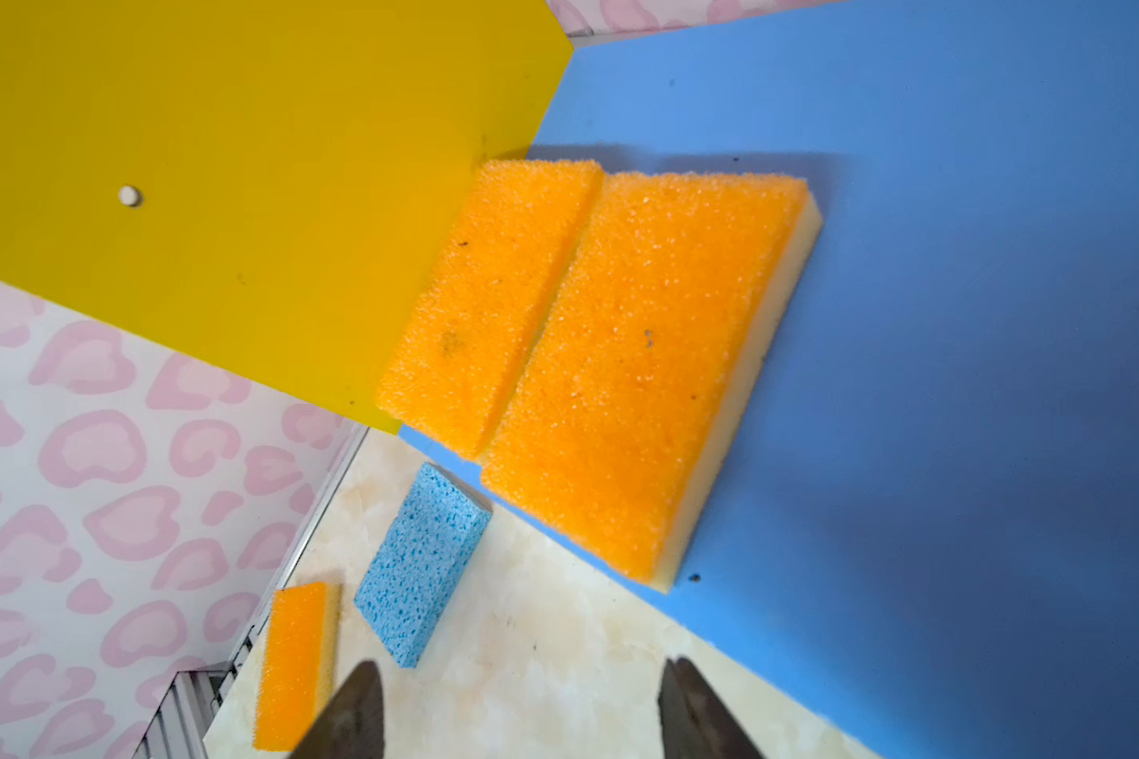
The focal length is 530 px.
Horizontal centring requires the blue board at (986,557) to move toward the left.
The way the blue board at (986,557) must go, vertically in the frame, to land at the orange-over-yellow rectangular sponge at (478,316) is up.
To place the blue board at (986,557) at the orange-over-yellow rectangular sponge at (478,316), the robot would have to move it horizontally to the left in the image.
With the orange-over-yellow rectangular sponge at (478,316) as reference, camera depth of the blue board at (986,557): closer.
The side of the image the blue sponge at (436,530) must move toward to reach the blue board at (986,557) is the right.
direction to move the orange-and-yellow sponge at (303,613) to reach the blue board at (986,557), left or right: right
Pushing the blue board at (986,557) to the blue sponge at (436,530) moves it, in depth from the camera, farther
